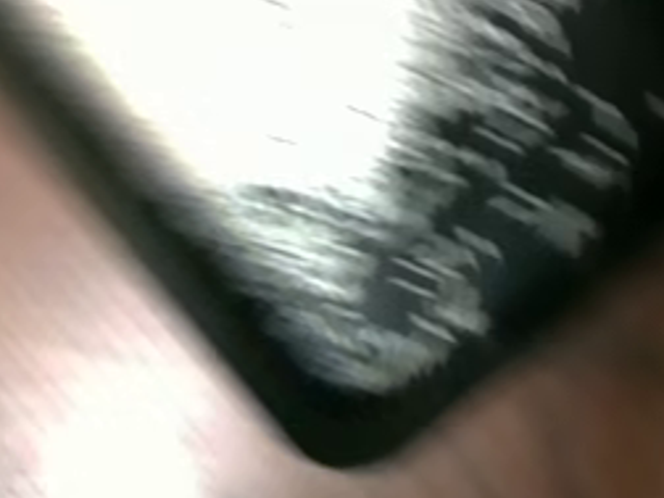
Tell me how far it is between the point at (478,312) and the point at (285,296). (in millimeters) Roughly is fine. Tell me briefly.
About 57 mm, straight-line.
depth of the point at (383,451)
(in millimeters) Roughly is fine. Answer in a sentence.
That's 257 mm.
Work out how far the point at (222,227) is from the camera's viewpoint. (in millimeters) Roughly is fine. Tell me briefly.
Estimated at 251 mm.
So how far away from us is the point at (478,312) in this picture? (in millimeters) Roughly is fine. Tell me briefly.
Roughly 251 mm.
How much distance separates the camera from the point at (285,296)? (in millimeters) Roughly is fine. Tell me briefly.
252 mm or so.
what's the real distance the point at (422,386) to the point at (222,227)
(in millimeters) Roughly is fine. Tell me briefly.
Around 75 mm.
